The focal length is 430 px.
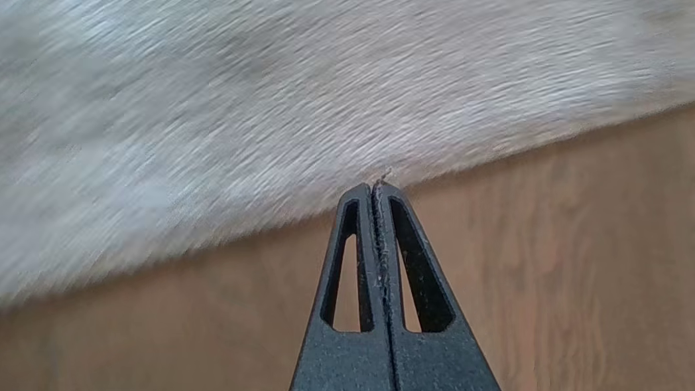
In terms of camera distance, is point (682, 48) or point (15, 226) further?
point (682, 48)

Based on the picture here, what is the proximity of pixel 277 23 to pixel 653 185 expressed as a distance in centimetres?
41.2

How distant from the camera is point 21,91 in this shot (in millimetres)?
315

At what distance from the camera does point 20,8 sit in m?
0.311

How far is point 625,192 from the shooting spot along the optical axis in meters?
0.446

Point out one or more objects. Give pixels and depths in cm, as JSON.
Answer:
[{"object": "floor", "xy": [575, 273], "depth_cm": 43.8}]

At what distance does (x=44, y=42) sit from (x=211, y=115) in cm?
12.9

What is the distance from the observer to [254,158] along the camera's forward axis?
0.355 metres

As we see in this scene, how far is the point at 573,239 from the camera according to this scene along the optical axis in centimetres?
43.5

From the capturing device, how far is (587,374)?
44.8 cm

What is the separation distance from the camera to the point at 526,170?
0.417 m

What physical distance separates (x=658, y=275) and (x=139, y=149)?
1.747ft

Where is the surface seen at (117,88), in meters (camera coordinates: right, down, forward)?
(-0.177, -0.082, 0.329)

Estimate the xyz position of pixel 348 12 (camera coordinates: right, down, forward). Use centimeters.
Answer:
(0.0, -15.3, 36.4)

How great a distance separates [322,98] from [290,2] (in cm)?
8.0

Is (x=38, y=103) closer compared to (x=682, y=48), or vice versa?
(x=38, y=103)

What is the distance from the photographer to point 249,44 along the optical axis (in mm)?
348
